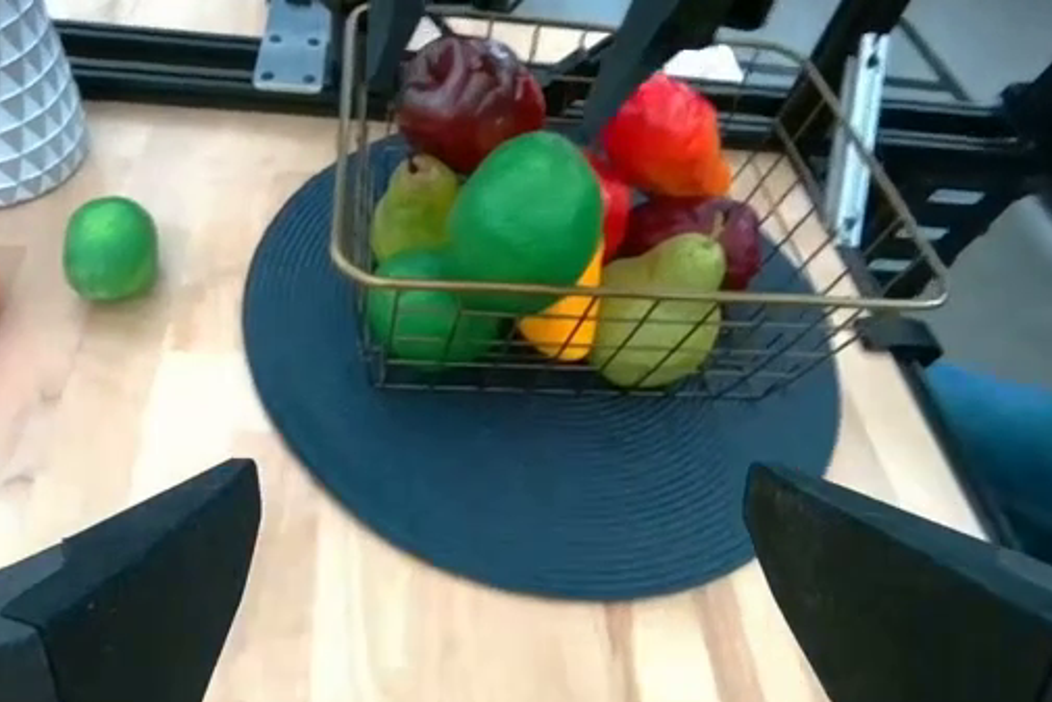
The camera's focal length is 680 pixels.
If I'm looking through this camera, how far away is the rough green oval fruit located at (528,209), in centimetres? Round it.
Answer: 28 centimetres
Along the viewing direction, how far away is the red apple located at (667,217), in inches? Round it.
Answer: 16 inches
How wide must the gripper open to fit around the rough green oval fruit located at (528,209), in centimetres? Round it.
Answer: 6 centimetres
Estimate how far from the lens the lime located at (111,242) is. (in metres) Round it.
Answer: 0.37 metres
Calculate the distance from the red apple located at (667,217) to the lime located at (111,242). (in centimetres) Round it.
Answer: 32 centimetres
